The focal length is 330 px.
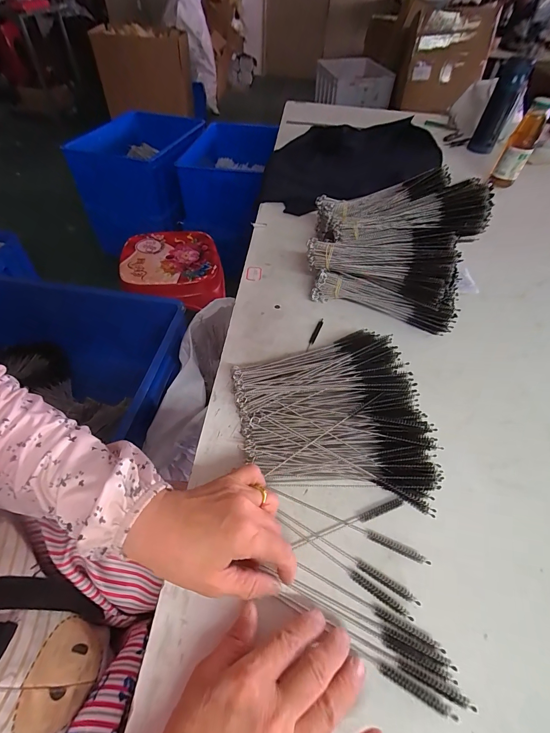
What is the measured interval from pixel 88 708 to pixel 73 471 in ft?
0.598

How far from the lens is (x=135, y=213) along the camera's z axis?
1.502 m

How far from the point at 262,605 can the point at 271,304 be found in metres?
0.385

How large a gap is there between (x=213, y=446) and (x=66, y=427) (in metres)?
0.140

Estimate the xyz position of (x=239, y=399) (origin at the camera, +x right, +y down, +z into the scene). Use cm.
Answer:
(-4.1, 3.8, 36.8)

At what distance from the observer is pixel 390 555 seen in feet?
0.937

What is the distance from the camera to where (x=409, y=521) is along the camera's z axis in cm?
30.3

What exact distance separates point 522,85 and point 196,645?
1266 millimetres

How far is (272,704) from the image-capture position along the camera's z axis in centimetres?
18.4

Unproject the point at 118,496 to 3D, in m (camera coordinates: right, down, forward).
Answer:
(-0.114, 0.096, 0.231)

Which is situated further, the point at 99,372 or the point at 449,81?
the point at 449,81

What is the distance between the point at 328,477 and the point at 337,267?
310 millimetres

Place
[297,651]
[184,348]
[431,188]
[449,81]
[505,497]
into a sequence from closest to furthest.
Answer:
[297,651], [505,497], [431,188], [184,348], [449,81]

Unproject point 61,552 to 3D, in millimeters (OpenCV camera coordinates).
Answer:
(-201, 176, 293)

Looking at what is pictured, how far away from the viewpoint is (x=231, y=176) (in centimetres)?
132.6

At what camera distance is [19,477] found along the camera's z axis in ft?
0.810

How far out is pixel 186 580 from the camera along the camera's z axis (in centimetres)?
22.3

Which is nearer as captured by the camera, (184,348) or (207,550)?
(207,550)

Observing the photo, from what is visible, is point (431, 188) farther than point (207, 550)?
Yes

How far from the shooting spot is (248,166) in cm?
168.6

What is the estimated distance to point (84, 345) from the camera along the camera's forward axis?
91.4 cm

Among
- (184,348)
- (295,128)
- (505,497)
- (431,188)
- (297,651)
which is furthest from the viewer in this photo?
(295,128)

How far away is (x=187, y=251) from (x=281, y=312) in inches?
23.81
